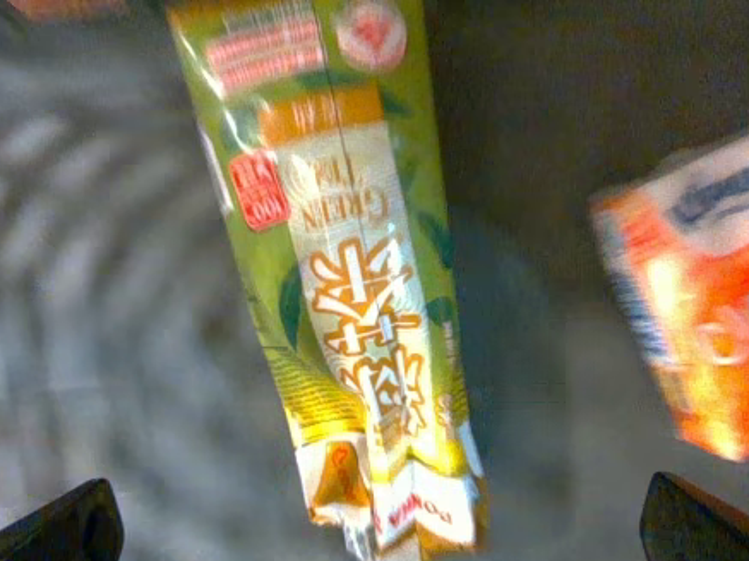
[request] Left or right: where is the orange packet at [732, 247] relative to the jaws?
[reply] right
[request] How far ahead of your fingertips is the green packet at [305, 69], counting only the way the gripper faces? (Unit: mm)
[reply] approx. 52 millimetres
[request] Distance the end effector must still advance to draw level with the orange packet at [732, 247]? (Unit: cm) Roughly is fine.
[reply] approx. 6 centimetres
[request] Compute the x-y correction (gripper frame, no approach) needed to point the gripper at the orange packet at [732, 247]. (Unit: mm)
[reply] 85 millimetres right; 27 millimetres up
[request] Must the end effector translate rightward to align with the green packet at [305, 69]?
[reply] no
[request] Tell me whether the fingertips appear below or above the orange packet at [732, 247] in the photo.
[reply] below
